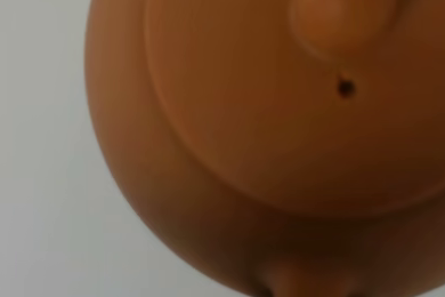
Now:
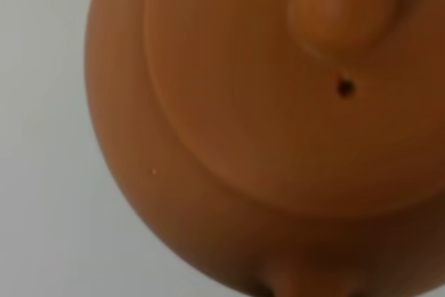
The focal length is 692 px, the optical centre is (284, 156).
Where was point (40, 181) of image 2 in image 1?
[21, 209]
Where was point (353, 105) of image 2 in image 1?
moved
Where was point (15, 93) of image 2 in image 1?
out of view
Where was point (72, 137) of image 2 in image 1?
[47, 162]
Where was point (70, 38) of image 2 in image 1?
[32, 63]
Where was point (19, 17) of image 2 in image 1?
out of view
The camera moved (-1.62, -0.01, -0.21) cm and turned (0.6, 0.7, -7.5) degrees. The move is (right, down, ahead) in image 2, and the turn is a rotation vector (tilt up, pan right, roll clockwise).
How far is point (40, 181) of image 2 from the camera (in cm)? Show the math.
Match in image 1: (21, 209)
Lens distortion: small
Corrected for the turn = (21, 209) rotated by (-0.6, -0.7, 7.5) degrees = (6, 181)
Shift in x = 6 - 40 = -34 px
Pixels from centre = 6 - 284 = -278 px
Depth = (focal length * move right - pixels from centre * move ahead) / shift = (692 * (-1.62) - (-278) * (-0.21)) / (-34) = (-1121.04 - 58.38) / (-34) = -1179.42 / (-34) = 34.7 cm
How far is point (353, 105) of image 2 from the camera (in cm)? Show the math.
Match in image 1: it moved, so can't triangulate
Estimated depth ~ 9.3 cm
